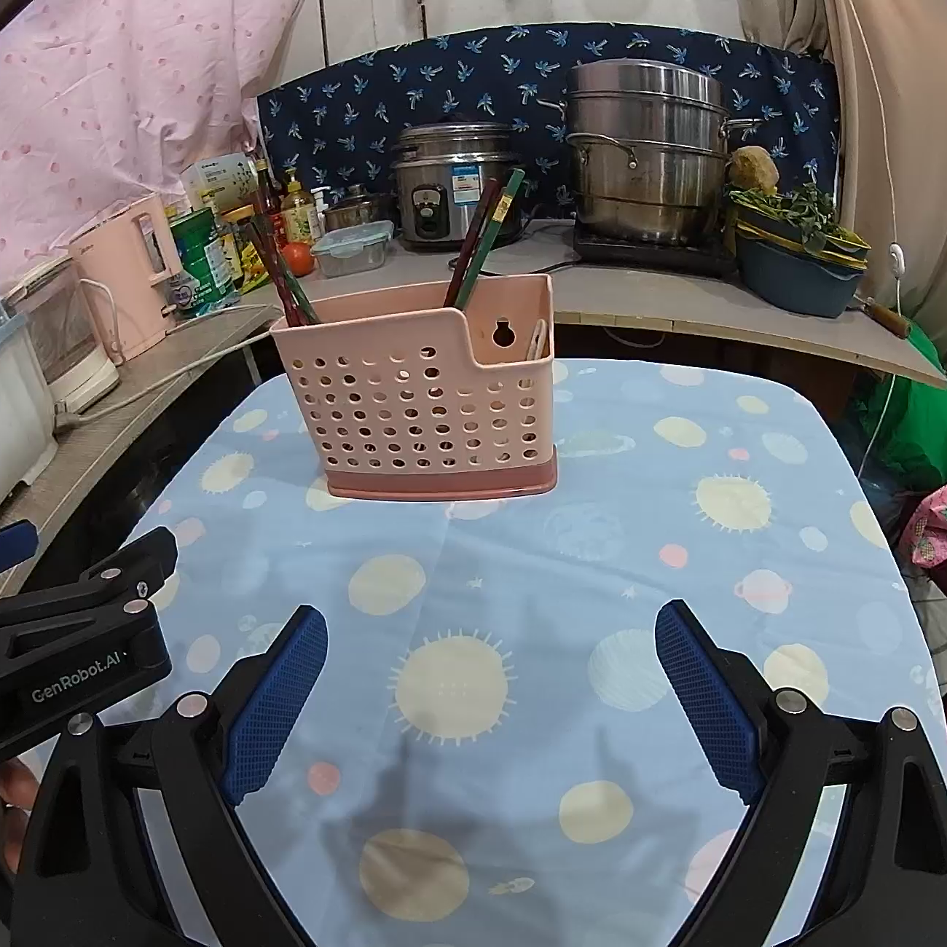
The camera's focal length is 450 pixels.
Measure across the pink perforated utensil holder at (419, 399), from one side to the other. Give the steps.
Actual span ≈ 15.8 cm
Edges: (408, 285), (429, 499)
Apparent span = sqrt((429 - 408)^2 + (499 - 285)^2) = 215 px
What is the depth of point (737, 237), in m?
0.56
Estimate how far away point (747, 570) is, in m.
0.26
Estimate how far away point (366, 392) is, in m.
0.28
